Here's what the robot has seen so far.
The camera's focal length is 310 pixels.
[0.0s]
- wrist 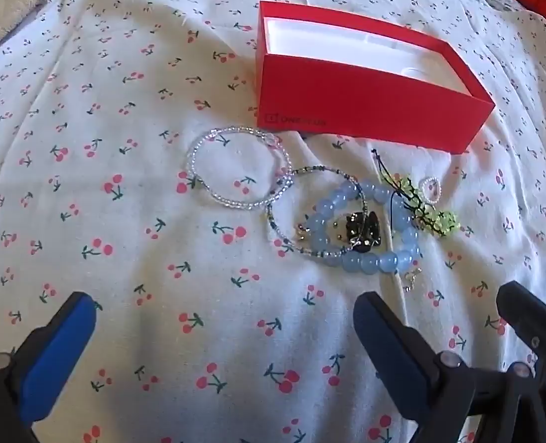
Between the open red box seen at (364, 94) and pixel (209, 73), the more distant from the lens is pixel (209, 73).
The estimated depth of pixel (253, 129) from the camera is 0.20 m.
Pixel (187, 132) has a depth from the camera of 0.19 m.
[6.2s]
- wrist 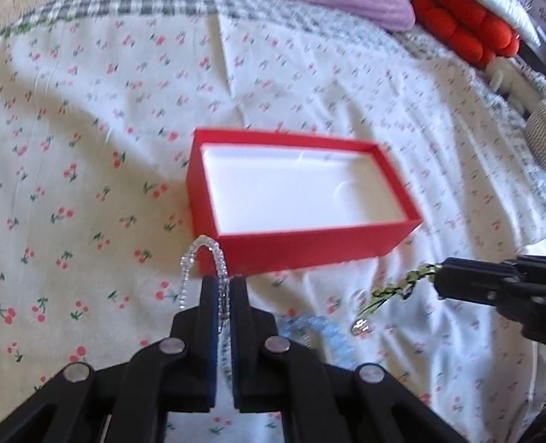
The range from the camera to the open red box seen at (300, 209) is 0.23 m.
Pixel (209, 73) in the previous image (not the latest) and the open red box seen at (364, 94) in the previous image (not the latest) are 0.12 m apart.
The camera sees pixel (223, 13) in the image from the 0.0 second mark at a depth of 0.26 m.
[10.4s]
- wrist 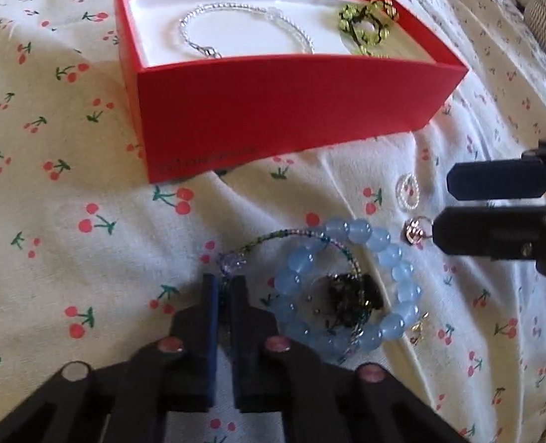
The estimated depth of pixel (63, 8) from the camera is 0.14 m.
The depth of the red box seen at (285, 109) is 0.11 m.
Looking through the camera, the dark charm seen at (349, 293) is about 0.12 m away.
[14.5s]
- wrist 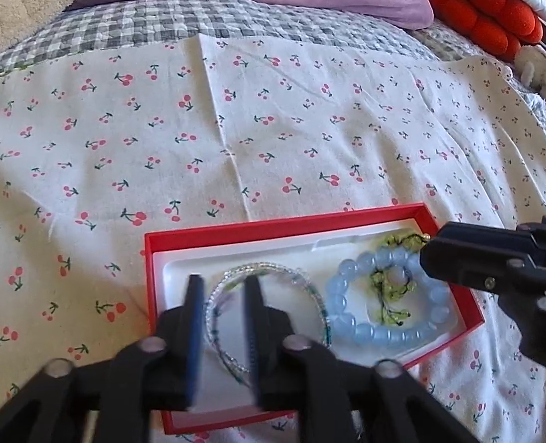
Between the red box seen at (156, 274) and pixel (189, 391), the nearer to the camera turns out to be pixel (189, 391).
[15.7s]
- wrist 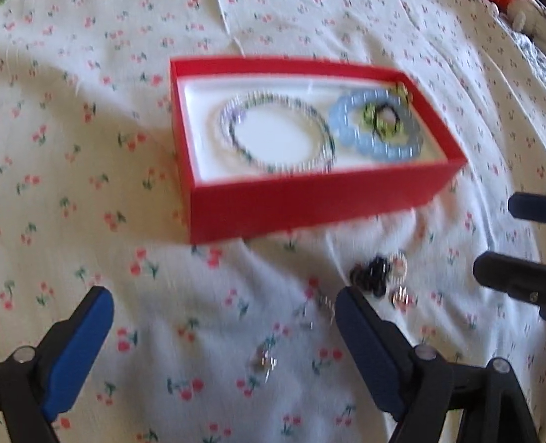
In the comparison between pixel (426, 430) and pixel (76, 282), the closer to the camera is pixel (426, 430).
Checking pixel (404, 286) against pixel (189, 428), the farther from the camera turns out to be pixel (404, 286).
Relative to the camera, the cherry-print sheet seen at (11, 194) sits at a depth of 0.15 m.
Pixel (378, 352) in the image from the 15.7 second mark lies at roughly 0.08 m from the camera.
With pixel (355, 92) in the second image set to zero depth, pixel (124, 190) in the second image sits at -0.18 m.
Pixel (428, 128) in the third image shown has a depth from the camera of 0.19 m.
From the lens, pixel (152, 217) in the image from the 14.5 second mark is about 0.20 m away.
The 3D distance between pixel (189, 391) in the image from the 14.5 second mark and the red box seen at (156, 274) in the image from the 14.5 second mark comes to 0.08 m.
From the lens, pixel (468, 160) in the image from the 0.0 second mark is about 0.22 m away.
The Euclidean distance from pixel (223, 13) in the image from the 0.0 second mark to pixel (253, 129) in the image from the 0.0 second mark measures 0.17 m.
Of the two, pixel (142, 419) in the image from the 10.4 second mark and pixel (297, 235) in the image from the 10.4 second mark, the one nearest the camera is pixel (142, 419) in the image from the 10.4 second mark.
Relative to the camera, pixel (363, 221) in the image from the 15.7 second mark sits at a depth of 0.20 m.
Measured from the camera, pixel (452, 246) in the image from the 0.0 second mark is 0.19 m away.
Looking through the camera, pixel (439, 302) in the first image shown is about 0.17 m away.
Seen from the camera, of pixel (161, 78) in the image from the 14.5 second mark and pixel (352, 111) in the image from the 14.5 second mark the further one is pixel (352, 111) in the image from the 14.5 second mark.
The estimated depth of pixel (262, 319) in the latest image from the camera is 0.16 m.
